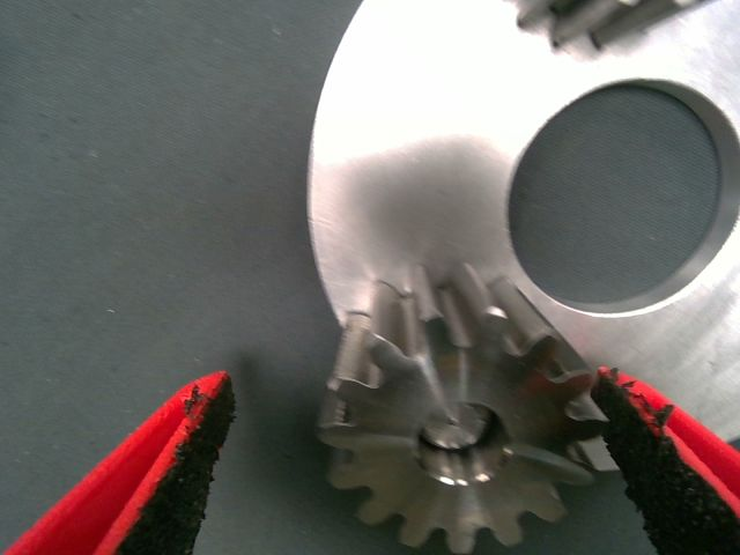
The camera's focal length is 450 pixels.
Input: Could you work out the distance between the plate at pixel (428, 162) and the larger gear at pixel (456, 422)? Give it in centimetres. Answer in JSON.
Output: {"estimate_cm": 5}
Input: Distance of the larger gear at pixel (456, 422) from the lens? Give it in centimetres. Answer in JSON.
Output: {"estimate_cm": 8}
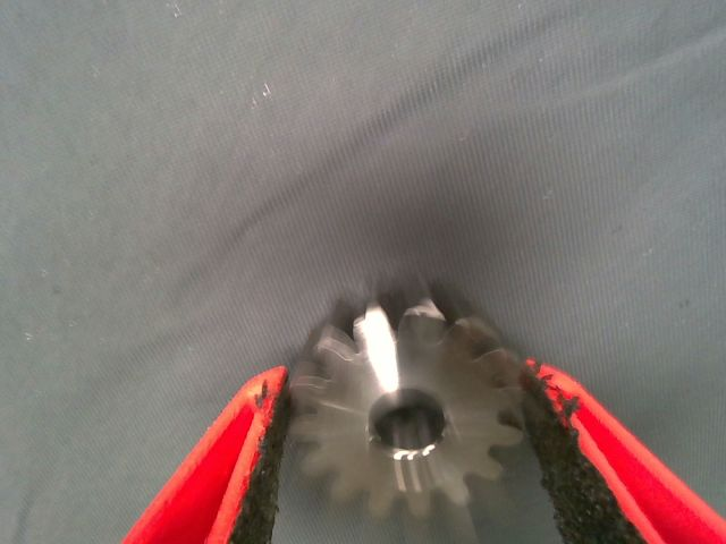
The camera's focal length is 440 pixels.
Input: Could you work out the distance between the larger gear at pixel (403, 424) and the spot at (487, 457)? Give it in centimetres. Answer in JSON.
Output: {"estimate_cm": 2}
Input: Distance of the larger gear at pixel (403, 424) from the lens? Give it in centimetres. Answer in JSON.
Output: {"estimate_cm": 9}
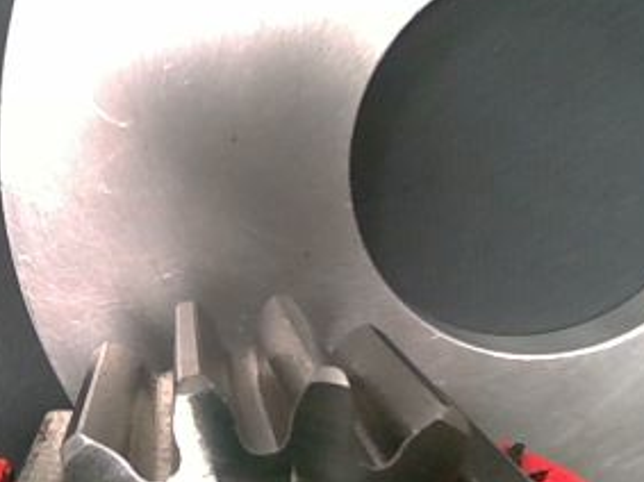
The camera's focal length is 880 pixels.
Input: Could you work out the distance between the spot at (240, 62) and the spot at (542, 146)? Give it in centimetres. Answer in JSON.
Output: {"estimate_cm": 4}
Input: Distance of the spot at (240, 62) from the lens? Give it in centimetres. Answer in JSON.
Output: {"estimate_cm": 10}
